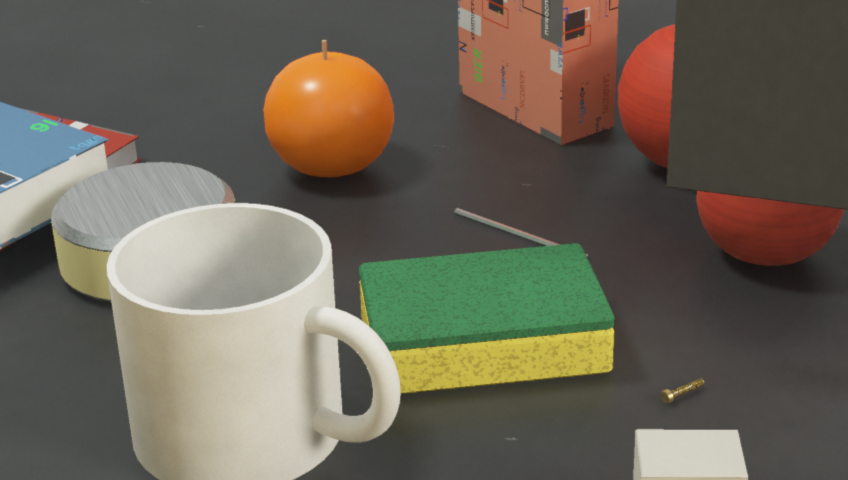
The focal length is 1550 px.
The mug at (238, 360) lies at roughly 22.0 inches from the camera.
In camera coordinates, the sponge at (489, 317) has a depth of 25.1 inches.
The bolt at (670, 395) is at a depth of 24.7 inches.
